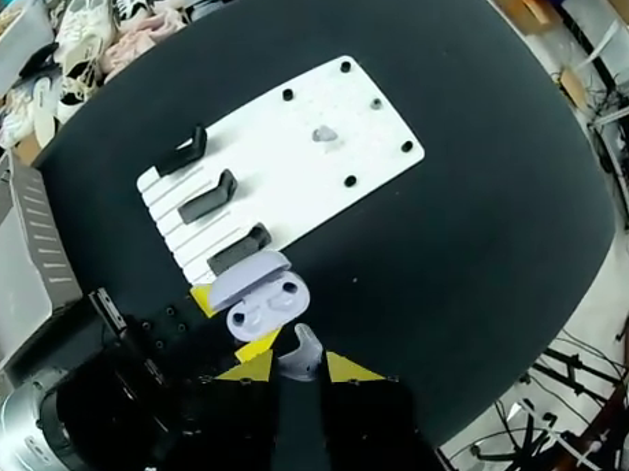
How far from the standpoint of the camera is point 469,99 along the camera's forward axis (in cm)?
32.5

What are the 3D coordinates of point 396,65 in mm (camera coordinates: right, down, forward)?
(109, -223, 320)

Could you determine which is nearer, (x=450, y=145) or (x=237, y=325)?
(x=237, y=325)

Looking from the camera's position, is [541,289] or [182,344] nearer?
[182,344]

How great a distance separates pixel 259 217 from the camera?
294mm

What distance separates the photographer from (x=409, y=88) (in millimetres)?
319

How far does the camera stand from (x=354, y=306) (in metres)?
0.30

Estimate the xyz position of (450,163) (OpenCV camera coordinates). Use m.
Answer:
(0.166, -0.088, 0.318)

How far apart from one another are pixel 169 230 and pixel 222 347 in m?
0.17

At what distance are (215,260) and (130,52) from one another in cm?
57.8

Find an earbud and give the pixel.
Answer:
(298, 356)

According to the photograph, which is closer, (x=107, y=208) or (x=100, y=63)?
(x=107, y=208)

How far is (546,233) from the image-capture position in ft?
1.08

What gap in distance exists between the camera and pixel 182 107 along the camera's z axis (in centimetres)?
30.1

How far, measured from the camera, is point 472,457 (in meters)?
1.04

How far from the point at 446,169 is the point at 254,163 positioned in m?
0.22

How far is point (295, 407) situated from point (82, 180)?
39.9 cm

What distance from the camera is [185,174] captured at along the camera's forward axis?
0.29m
